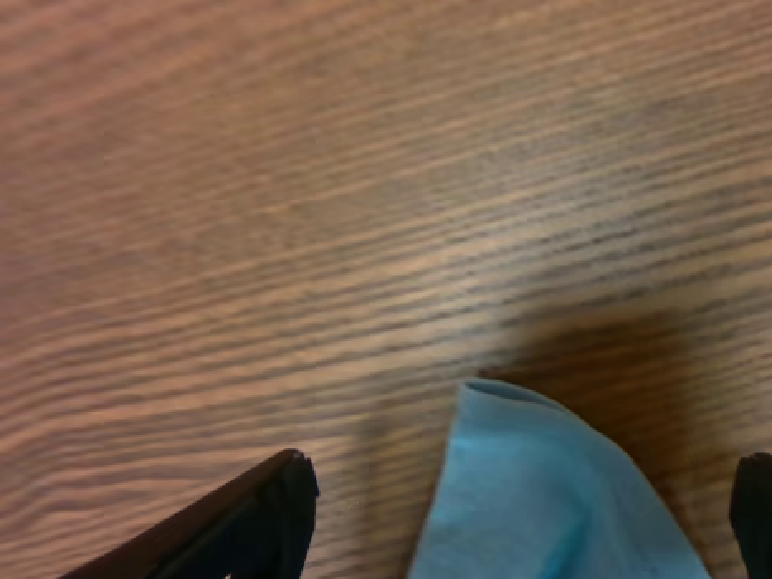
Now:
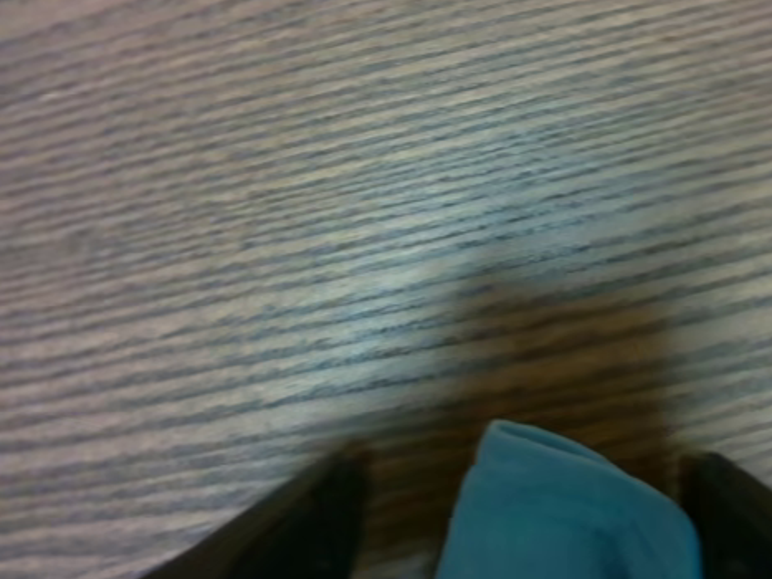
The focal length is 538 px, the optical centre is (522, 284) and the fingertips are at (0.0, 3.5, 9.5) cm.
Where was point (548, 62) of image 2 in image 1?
[516, 94]
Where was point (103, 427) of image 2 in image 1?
[190, 385]
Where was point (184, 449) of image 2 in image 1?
[247, 400]
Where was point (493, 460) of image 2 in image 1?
[467, 410]
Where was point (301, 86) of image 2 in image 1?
[326, 122]
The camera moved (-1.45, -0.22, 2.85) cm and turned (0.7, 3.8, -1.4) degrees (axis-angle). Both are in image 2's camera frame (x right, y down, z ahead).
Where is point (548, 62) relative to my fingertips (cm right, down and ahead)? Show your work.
Match in image 1: (516, 94)
Lens distortion: small
Without the rotation = (516, 94) rotated by (-0.7, -3.8, 1.4) degrees = (485, 100)
Disparity in x = 485 - 548 = -63 px
Pixels from centre = 485 - 522 = -37 px
Depth = (focal length · move right - pixels from centre · move ahead) / disparity = (538 · (-1.45) - (-37) · 2.85) / (-63) = (-780.1 - (-105.45)) / (-63) = -674.65 / (-63) = 10.7 cm
Right of the camera = (x - centre x) · depth / focal length = (548 - 522) · 10.7 / 538 = 0.5 cm
Down from the camera = (y - centre y) · depth / focal length = (62 - 284) · 10.7 / 538 = -4.4 cm
From the fingertips = (right, down, depth) - fingertips = (0.5, -4.4, 10.7) - (0.0, 3.5, 9.5) = (0.5, -7.9, 1.2) cm
Between the fingers? no
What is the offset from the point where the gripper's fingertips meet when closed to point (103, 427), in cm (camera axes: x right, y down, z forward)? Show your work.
Match in image 1: (190, 385)
Lens distortion: small
Without the rotation = (190, 385) rotated by (-0.7, -3.8, 1.4) degrees = (135, 388)
Disparity in y = 388 - 427 = -39 px
Pixels from centre = 388 - 284 = 104 px
Depth = (focal length · move down - pixels from centre · move ahead) / disparity = (538 · (-0.22) - 104 · 2.85) / (-39) = (-118.36 - 296.4) / (-39) = -414.76 / (-39) = 10.6 cm
Right of the camera ≈ -8.4 cm
Down from the camera ≈ 2.9 cm
From the fingertips = (right, down, depth) - fingertips = (-8.4, 2.9, 10.6) - (0.0, 3.5, 9.5) = (-8.4, -0.6, 1.1) cm
Between the fingers? no
